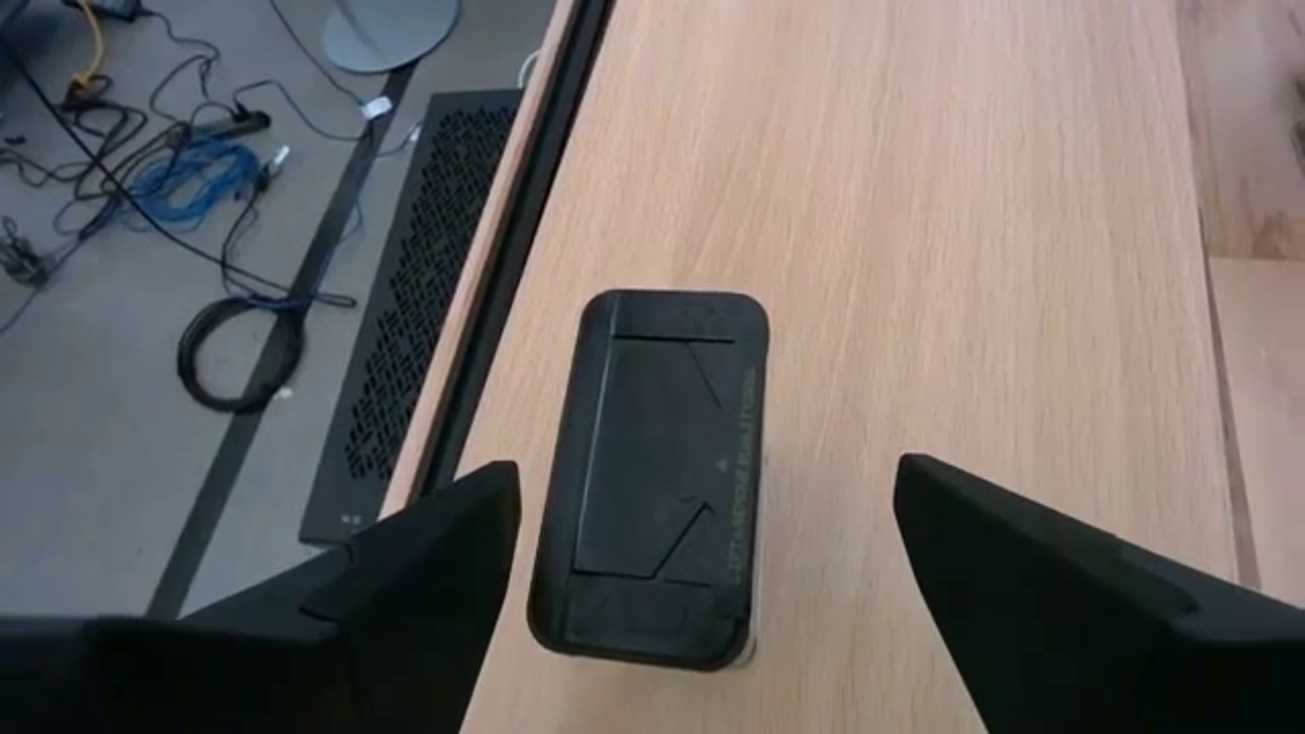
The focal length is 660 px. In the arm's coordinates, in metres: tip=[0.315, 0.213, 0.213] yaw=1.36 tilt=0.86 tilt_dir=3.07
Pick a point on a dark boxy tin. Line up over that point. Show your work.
Dark boxy tin: pixel (653, 469)
Going straight down, the gripper lands at: (719, 488)
Gap right in the picture ≈ -0.008 m
Gap up in the picture ≈ -0.003 m
Picture right, in the arm's axes = (cos(yaw), sin(yaw)) = (cos(1.36), sin(1.36)) = (0.209, 0.978)
Picture up, in the arm's axes = (-sin(yaw), cos(yaw)) = (-0.978, 0.209)
Move = gap right · picture right + gap up · picture up = -0.008 · (0.209, 0.978) + (-0.003) · (-0.978, 0.209) = (0.001, -0.008) m
Goal = tip + move = (0.315, 0.213) + (0.001, -0.008) = (0.316, 0.205) m
Distance to move = √(0.001² + (-0.008)²) = 0.008 m
Already lined up (within 0.02 m)? 0.008 < 0.02, so yes
